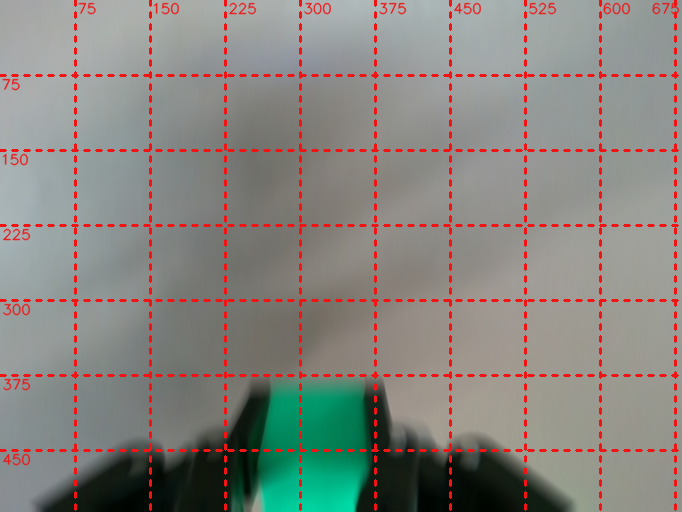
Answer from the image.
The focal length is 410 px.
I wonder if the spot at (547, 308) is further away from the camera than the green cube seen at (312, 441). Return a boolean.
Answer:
True
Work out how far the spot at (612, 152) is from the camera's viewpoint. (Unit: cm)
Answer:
About 20.0 centimetres
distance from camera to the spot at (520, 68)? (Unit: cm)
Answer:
About 18.0 centimetres
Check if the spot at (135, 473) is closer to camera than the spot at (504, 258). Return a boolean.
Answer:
True
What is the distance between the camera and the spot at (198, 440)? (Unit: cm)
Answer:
About 28.4 centimetres
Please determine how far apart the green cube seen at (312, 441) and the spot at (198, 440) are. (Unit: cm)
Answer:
About 18.7 centimetres
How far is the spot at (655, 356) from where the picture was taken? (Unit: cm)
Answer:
About 26.7 centimetres
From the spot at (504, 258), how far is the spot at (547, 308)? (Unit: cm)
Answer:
About 4.8 centimetres
